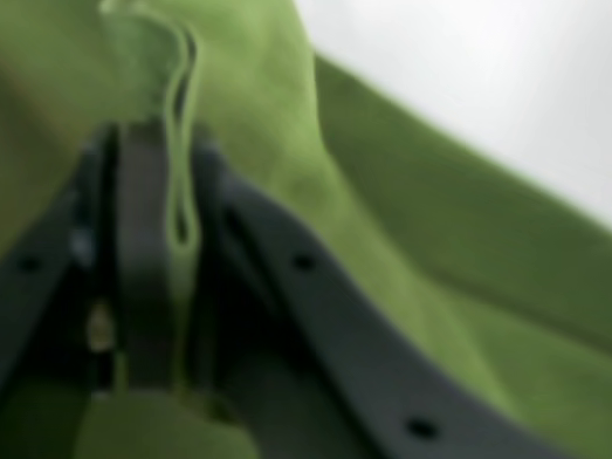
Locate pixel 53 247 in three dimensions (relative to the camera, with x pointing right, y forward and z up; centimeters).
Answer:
(-3.4, 8.2, -0.3)

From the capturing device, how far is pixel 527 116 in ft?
0.747

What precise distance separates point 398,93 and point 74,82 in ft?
0.417

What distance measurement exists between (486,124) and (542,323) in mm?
66

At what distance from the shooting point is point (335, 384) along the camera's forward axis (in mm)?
67

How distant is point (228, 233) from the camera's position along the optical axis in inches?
3.70

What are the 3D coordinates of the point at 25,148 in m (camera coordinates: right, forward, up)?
(-0.117, 0.251, 0.034)

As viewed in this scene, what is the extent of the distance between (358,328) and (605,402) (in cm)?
16.2

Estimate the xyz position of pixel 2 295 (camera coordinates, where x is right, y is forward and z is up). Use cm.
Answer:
(-3.6, 7.2, -0.8)

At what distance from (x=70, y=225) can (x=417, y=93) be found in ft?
0.561

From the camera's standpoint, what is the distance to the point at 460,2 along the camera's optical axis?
23.9cm

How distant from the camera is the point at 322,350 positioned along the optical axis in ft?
0.231

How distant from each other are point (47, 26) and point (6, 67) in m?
0.025

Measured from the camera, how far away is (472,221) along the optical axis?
0.225 m

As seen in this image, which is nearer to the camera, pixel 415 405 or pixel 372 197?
pixel 415 405

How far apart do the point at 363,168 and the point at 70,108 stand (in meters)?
0.119

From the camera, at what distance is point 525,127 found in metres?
0.227

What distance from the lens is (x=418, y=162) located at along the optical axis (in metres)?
0.229

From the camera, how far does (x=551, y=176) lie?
0.731 ft
